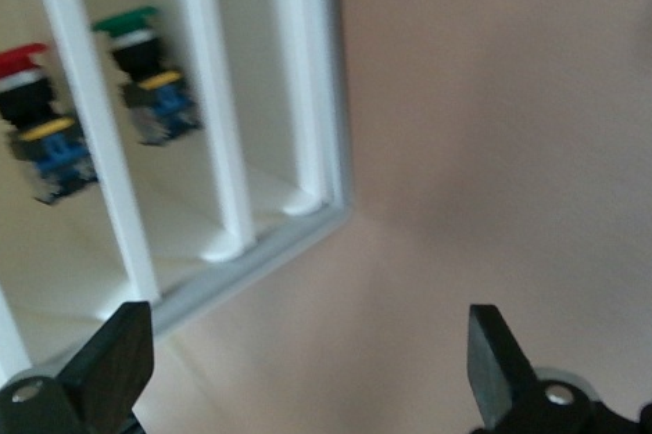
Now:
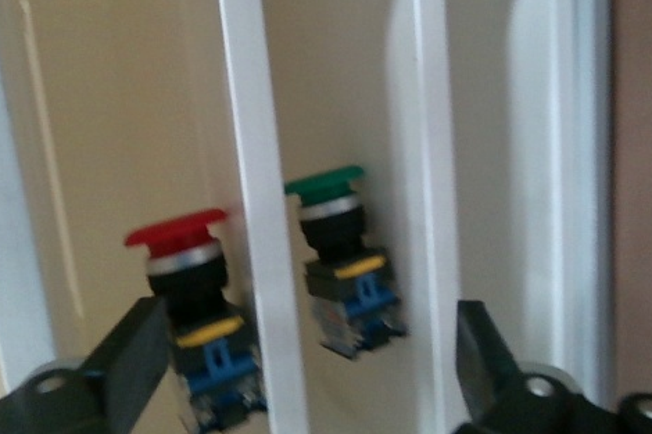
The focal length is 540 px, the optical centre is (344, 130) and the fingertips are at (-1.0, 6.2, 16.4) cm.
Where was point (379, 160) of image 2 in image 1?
[166, 0]
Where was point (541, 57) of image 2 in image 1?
out of view
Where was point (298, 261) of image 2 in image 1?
[112, 82]
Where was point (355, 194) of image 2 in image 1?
[150, 28]
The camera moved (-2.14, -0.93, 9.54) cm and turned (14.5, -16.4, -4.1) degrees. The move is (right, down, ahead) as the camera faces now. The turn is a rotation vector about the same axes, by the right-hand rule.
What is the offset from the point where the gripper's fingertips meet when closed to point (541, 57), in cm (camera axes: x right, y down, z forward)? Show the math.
Match in image 1: out of view, so can't triangulate
Depth: about 22.4 cm
Right of the camera = (x - centre x) * depth / focal length = (541 - 344) * 22.4 / 540 = 8.2 cm
Down from the camera = (y - centre y) * depth / focal length = (57 - 130) * 22.4 / 540 = -3.0 cm
Offset = (right, down, depth) - fingertips = (8.2, -3.0, 22.4) - (-1.0, 6.2, 16.4) = (9.2, -9.2, 6.0) cm
If I closed now, would that point be between the fingertips? no
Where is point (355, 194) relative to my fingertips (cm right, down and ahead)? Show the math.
Match in image 1: (150, 28)
Lens distortion: small
Without the rotation = (150, 28) rotated by (-14.5, 16.4, 4.1) degrees = (317, 161)
Parallax in x = 317 - 355 = -38 px
Pixels from centre = 317 - 344 = -27 px
Depth = (focal length * move right - pixels from centre * move ahead) / parallax = (540 * (-2.14) - (-27) * 9.54) / (-38) = (-1155.6 - (-257.58)) / (-38) = -898.02 / (-38) = 23.6 cm
Right of the camera = (x - centre x) * depth / focal length = (355 - 344) * 23.6 / 540 = 0.5 cm
Down from the camera = (y - centre y) * depth / focal length = (194 - 130) * 23.6 / 540 = 2.8 cm
Offset = (right, down, depth) - fingertips = (0.5, 2.8, 23.6) - (-1.0, 6.2, 16.4) = (1.5, -3.4, 7.2) cm
If I closed now, would that point be between the fingertips? no
